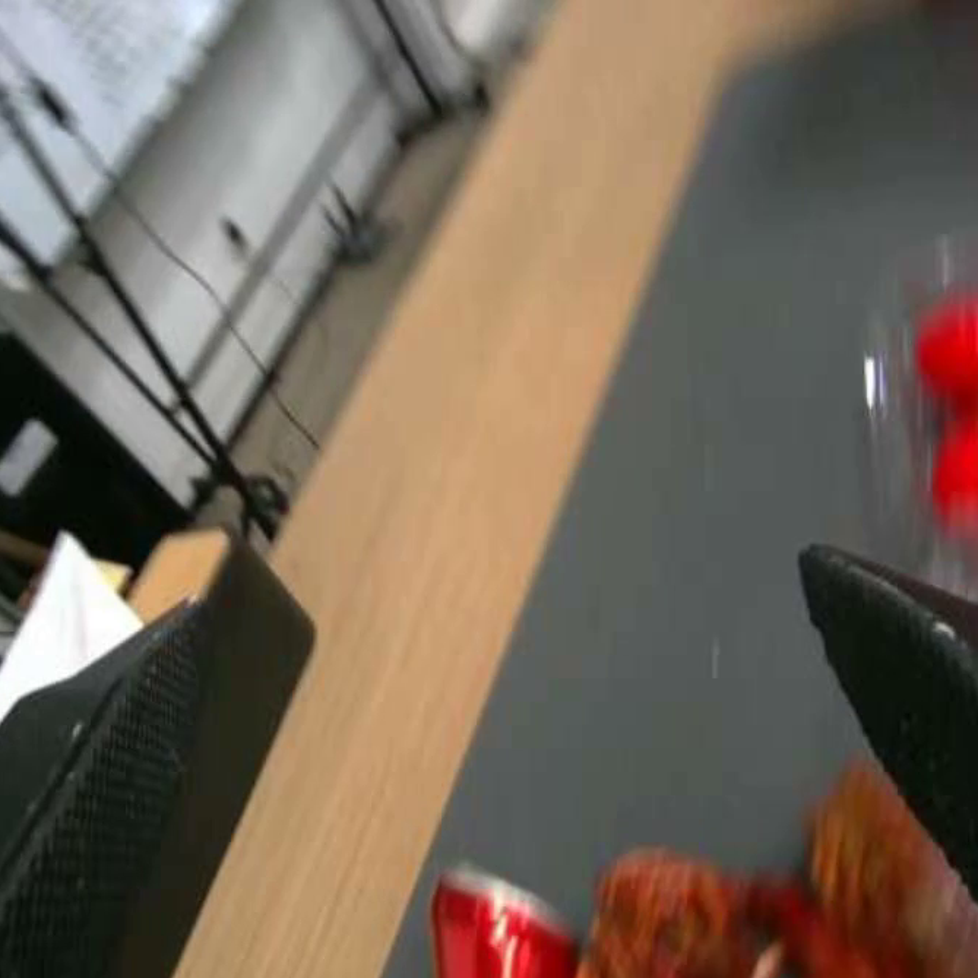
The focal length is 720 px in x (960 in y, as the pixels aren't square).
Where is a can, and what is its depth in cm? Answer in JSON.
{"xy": [493, 965], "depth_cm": 23.3}
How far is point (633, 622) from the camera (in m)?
0.320
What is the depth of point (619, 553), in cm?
34.4
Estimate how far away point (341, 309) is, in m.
2.615
